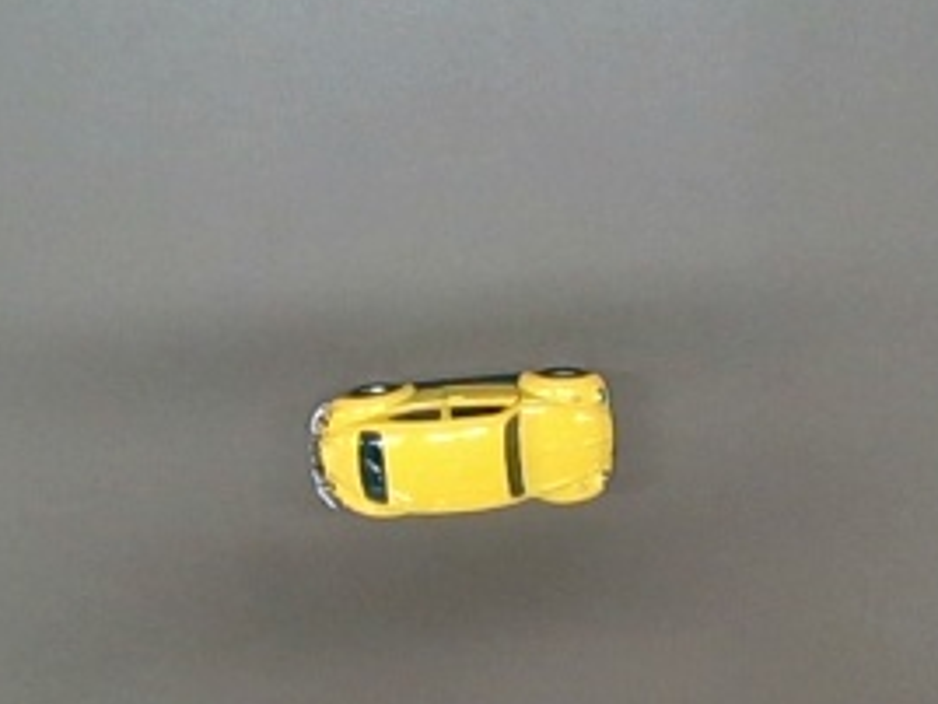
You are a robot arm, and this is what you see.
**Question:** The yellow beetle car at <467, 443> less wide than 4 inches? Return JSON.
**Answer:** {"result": true}

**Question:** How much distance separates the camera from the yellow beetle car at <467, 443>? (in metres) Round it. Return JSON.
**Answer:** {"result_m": 0.47}

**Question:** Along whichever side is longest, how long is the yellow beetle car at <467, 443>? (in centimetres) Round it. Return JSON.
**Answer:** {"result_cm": 11}

